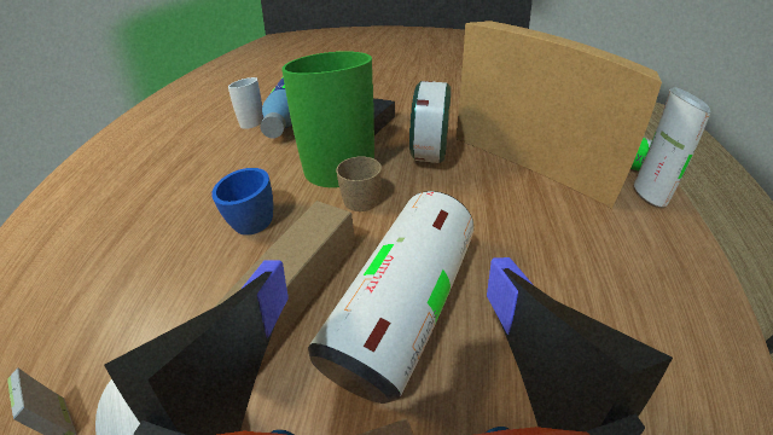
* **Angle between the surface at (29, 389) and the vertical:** 0 deg
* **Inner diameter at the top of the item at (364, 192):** 3.6 cm
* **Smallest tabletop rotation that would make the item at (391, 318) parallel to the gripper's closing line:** 63 deg
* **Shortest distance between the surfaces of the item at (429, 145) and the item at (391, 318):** 8.3 cm
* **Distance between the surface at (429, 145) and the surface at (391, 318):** 19.1 cm
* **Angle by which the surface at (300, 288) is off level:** 90 deg
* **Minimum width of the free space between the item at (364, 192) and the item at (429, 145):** 4.3 cm
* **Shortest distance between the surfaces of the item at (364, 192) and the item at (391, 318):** 4.2 cm
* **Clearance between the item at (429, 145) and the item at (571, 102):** 1.3 cm
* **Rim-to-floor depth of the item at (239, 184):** 3.7 cm
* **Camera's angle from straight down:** 48 deg
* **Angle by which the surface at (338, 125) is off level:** 89 deg
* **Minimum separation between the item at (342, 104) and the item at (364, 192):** 0.6 cm
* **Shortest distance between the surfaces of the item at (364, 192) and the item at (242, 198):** 5.8 cm
